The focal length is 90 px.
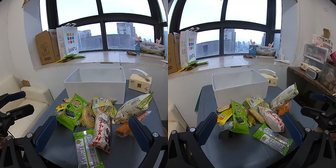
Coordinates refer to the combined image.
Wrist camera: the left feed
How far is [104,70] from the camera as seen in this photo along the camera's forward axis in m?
0.53

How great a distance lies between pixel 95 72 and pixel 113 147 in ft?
1.45

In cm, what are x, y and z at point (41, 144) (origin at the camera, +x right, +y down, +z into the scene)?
(-4.5, 5.9, 6.2)

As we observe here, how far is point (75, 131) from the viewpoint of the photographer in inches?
11.69

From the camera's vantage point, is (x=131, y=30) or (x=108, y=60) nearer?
(x=108, y=60)

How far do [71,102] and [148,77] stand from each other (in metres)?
0.43

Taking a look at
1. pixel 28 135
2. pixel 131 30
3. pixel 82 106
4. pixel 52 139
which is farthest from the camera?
pixel 131 30

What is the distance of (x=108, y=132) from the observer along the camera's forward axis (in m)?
0.22

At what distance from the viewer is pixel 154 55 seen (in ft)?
2.03

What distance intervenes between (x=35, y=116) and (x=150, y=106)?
0.99m

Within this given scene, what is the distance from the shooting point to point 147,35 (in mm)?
737

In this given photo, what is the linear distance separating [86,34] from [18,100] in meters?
1.36

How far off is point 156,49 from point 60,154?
3.525 ft

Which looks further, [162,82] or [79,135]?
[162,82]

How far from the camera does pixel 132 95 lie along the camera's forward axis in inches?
16.28

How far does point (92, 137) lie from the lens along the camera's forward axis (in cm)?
23.6

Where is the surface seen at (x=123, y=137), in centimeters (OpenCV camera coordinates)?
(13.4, 18.3, 23.1)

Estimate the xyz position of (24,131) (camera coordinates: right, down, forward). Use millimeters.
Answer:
(-596, 431, 592)

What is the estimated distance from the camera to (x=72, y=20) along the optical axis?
0.99 meters

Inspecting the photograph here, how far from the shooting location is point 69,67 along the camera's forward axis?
0.71m

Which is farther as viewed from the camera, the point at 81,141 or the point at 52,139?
the point at 52,139

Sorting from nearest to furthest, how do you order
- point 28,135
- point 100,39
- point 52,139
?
point 28,135 < point 52,139 < point 100,39

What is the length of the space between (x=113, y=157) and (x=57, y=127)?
0.26 meters
